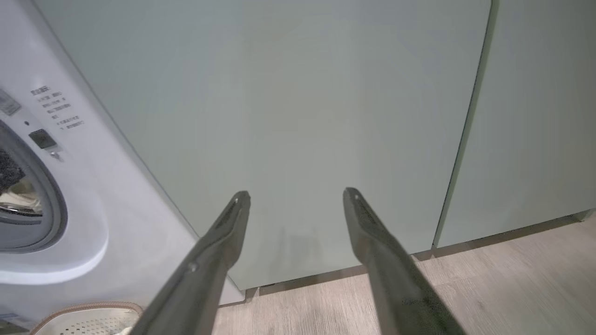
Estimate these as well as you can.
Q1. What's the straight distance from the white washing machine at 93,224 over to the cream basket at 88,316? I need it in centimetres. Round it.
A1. 28 centimetres

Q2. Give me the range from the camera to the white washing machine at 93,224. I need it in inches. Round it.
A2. 13 inches

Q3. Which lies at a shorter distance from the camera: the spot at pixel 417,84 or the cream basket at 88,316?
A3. the spot at pixel 417,84

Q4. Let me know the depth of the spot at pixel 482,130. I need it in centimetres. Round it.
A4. 31 centimetres

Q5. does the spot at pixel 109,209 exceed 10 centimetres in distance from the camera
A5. yep

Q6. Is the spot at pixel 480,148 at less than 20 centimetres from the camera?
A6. nope

